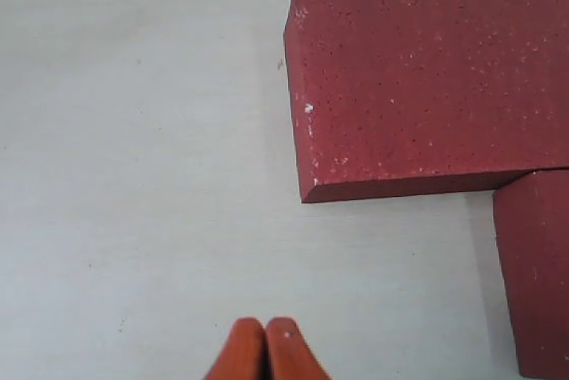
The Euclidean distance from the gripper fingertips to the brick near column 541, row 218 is 23.3 centimetres.
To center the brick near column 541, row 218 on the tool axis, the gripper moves 15.8 centimetres right and 2.6 centimetres down.
